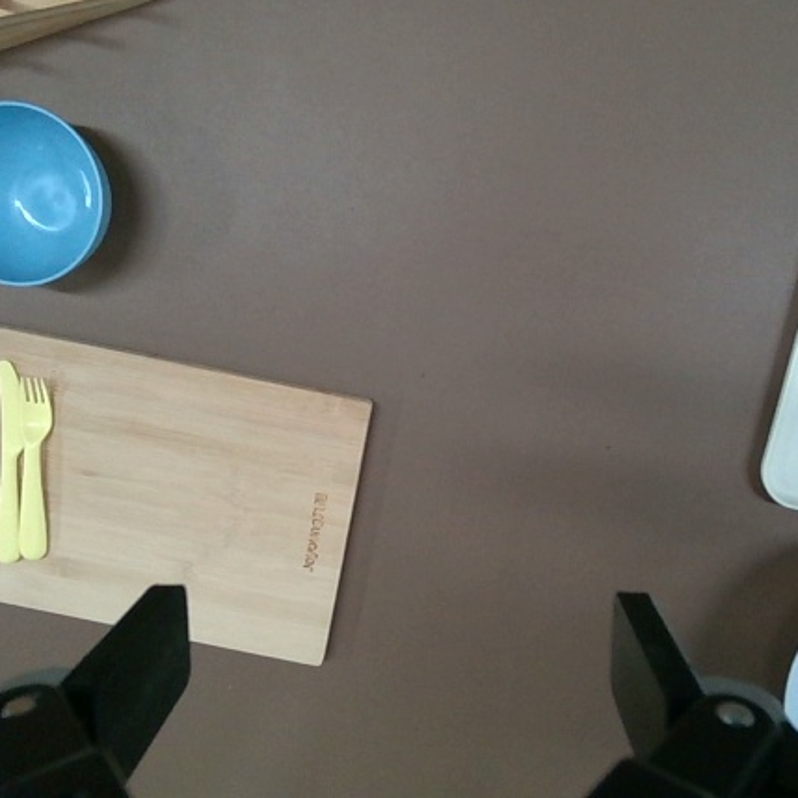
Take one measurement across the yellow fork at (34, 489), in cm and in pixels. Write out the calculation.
True span ~ 15.4 cm
Opposite edges: (34, 559), (36, 378)
Span in the image = sqrt((36 - 34)**2 + (559 - 378)**2) = 181 px
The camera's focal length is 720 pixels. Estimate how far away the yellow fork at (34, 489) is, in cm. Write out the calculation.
Depth = focal length * true span / span in the image = 720 * 15.4 / 181 = 61.3 cm
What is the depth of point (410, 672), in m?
0.632
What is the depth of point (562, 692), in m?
0.634
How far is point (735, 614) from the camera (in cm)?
62.5
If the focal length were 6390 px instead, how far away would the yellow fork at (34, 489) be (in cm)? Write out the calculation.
Depth = focal length * true span / span in the image = 6390 * 15.4 / 181 = 543.7 cm
